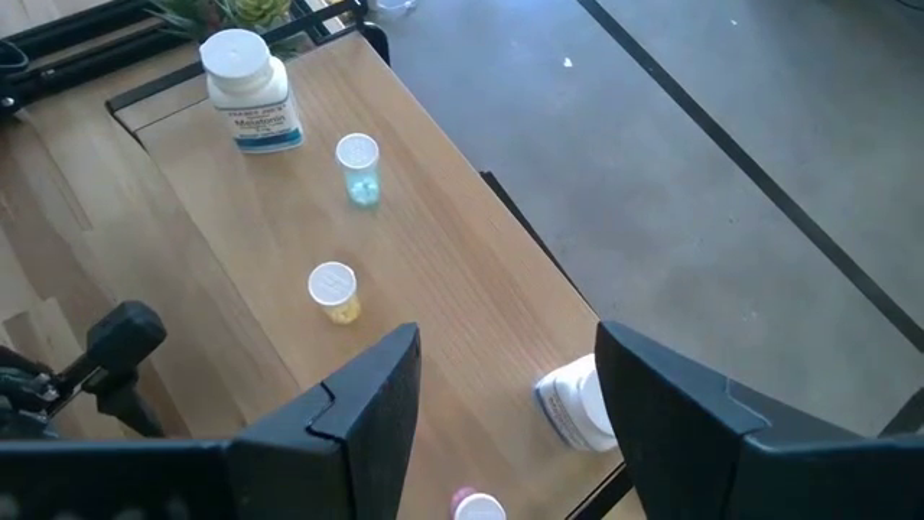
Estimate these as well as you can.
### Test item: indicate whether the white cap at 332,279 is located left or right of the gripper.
left

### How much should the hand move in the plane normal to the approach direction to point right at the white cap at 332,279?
left 0.090 m, down 0.049 m

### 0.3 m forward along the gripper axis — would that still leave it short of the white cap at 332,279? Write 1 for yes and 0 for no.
0

